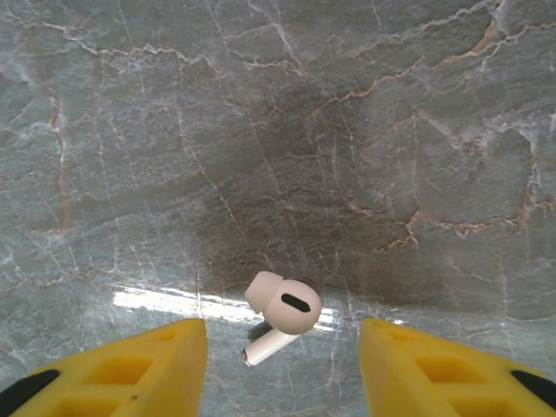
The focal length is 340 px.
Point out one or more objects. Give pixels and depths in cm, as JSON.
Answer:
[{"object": "loose earbud", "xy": [282, 307], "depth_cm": 9.5}, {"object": "grey bench", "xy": [261, 130], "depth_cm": 9.6}]

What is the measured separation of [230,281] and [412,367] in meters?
0.060

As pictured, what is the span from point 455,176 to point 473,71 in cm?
2.8

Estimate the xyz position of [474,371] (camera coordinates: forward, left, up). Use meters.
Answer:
(0.065, -0.037, -0.032)

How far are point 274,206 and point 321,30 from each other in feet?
0.162

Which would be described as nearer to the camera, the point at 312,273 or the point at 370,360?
the point at 370,360

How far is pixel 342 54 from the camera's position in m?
0.089

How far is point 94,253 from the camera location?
11.0 cm

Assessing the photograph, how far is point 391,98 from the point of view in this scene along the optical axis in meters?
0.091

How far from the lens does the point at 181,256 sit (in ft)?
0.352

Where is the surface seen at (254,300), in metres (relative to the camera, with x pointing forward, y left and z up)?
(0.099, 0.008, -0.028)

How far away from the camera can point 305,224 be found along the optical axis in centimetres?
10.1

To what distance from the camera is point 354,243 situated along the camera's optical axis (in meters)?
0.101

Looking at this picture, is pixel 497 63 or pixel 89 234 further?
pixel 89 234

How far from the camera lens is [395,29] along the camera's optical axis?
0.285 ft

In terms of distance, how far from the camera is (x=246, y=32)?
90 mm

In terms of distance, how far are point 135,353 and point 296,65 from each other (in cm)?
8.0

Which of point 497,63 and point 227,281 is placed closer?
point 497,63
